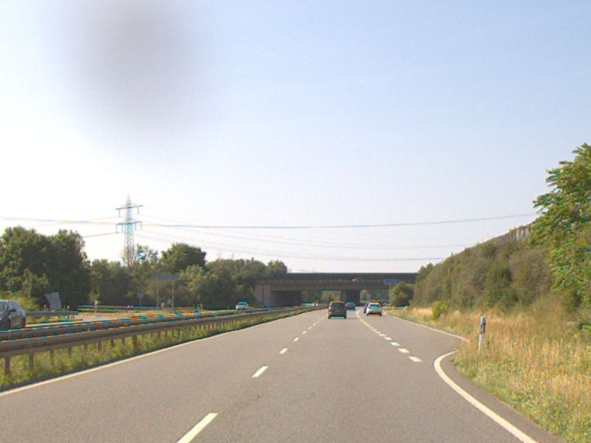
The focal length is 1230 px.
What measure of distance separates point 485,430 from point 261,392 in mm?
6641

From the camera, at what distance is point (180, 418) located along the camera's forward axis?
16079mm

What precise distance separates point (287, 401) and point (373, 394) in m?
2.10

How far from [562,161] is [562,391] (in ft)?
100

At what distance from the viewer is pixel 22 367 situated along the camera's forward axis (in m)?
27.8

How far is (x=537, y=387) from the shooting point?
59.2 ft

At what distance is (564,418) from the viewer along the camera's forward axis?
48.8ft

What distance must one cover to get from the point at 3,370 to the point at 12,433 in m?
11.7

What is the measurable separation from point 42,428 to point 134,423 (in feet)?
4.00

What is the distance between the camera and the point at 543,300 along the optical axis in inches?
2422

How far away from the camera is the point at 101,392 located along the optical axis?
818 inches

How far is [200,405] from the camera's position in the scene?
715 inches

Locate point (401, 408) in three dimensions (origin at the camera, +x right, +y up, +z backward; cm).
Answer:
(154, -258, -1773)

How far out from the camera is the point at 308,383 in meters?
22.9

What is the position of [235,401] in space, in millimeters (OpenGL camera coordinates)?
(-914, -2635, -18910)

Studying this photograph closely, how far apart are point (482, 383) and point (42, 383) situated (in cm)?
820

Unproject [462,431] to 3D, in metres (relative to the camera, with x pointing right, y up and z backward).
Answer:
(2.02, -2.41, -14.73)

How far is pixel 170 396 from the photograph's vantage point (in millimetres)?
19637
